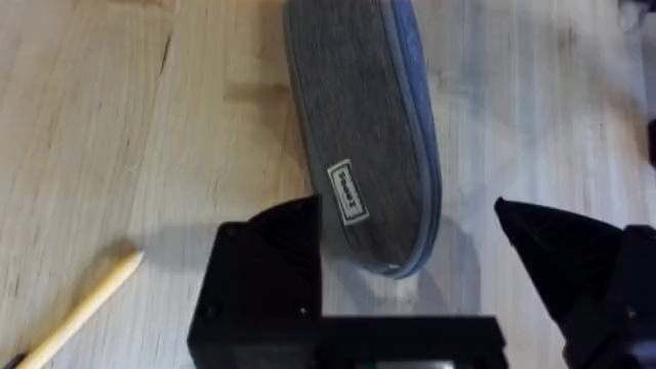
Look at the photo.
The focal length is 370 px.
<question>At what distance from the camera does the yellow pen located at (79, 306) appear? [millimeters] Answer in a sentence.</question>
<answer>From where the picture was taken, the yellow pen located at (79, 306) is about 224 mm away.</answer>
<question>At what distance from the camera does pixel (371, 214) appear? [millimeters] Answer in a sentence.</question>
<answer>From where the picture was taken, pixel (371, 214) is about 216 mm away.</answer>
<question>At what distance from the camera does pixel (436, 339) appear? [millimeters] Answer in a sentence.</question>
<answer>From where the picture was taken, pixel (436, 339) is about 93 mm away.</answer>
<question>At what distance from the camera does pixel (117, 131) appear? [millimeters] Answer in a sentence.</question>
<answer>From where the picture was taken, pixel (117, 131) is about 256 mm away.</answer>
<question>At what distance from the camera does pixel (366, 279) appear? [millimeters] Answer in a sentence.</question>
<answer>From where the picture was taken, pixel (366, 279) is about 263 mm away.</answer>
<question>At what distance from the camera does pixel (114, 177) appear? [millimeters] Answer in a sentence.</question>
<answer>From where the picture was taken, pixel (114, 177) is about 250 mm away.</answer>
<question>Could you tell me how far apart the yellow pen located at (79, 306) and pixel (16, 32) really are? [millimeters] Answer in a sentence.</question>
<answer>The real-world distance between the yellow pen located at (79, 306) and pixel (16, 32) is approximately 195 mm.</answer>
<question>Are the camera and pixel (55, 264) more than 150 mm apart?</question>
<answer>Yes</answer>
